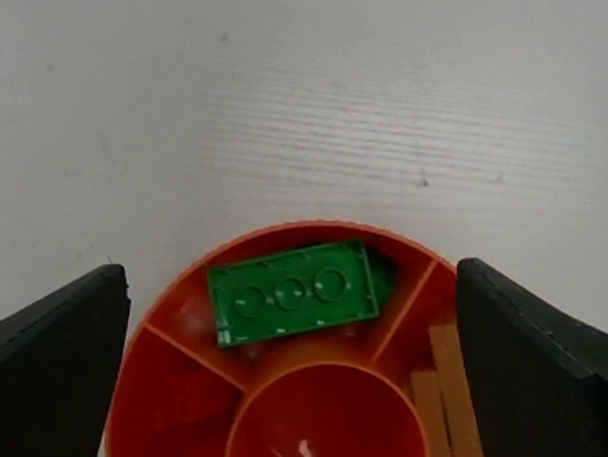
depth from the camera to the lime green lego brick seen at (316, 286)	26 cm
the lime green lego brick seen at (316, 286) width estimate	3 cm
